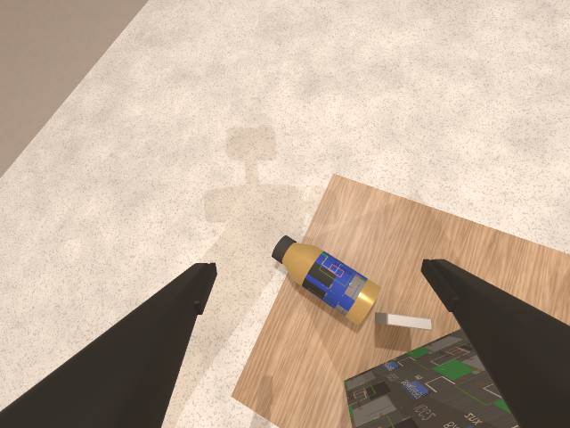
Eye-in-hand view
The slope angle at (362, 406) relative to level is 90 deg.
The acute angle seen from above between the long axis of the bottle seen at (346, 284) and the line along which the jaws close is 35 deg.
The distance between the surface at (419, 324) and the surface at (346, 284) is 0.071 m.
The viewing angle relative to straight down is 21 deg.
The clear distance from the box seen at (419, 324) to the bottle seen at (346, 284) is 0.010 m.
